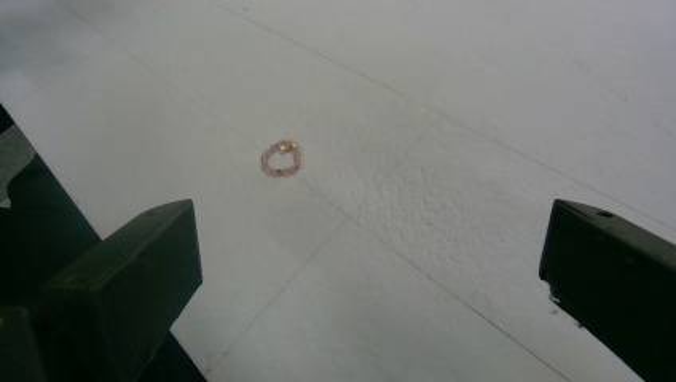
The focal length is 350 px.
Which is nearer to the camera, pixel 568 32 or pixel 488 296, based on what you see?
pixel 488 296

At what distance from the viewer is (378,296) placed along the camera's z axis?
0.573 feet

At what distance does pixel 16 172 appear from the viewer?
0.892 ft

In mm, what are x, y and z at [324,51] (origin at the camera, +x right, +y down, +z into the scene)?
(-10, -109, 272)

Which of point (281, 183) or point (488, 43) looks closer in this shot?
point (281, 183)

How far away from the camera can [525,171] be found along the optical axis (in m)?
0.194

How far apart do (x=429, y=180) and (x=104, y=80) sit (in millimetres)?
289

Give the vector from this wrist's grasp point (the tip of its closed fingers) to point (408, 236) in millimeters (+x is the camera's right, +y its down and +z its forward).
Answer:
(30, 18, 75)

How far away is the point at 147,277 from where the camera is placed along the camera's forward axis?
6.8 cm

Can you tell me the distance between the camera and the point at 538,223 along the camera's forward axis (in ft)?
0.586

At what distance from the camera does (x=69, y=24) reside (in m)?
0.354

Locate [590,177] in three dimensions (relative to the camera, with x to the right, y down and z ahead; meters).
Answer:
(0.137, -0.007, 0.186)

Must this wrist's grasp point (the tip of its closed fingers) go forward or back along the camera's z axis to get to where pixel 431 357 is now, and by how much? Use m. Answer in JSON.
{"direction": "forward", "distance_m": 0.045}

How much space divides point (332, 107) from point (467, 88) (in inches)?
3.61

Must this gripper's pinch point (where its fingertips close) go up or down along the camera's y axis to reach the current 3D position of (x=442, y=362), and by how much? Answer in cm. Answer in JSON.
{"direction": "down", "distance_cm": 7.1}

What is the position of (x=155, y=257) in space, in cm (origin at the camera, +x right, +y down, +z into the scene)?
(-3.7, 1.4, 7.0)

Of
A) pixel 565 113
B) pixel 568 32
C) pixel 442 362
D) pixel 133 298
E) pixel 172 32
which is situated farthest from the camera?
pixel 172 32

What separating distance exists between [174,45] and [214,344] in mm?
262

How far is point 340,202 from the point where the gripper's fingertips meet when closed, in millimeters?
92

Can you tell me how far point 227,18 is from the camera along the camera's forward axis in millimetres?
318

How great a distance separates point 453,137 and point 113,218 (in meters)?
0.224

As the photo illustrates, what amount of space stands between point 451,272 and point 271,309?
0.094 m

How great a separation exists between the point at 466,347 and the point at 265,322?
9.8 centimetres

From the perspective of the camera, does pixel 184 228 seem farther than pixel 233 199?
No

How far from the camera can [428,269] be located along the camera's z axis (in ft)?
0.581

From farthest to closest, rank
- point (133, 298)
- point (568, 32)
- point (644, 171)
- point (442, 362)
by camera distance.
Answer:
point (568, 32) > point (644, 171) > point (442, 362) > point (133, 298)

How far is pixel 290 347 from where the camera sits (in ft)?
0.557
